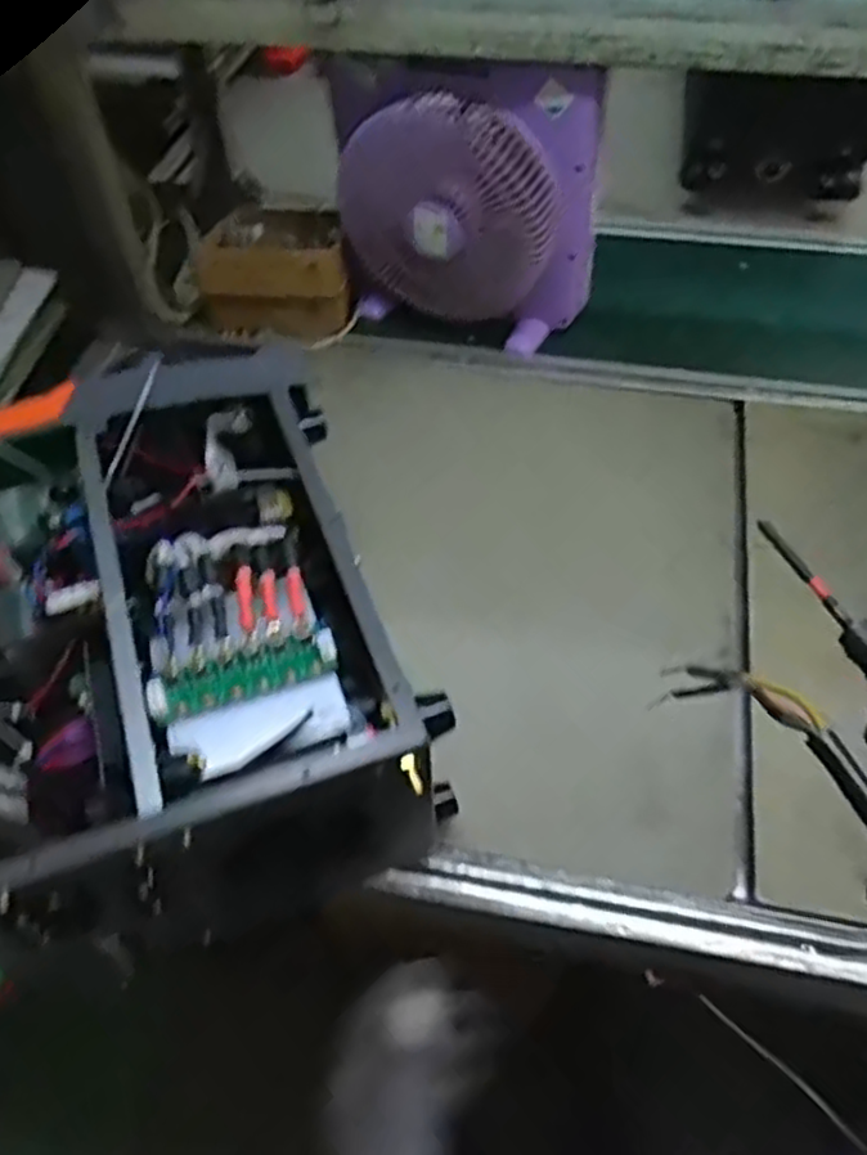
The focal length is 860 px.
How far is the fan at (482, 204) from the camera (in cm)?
99.2
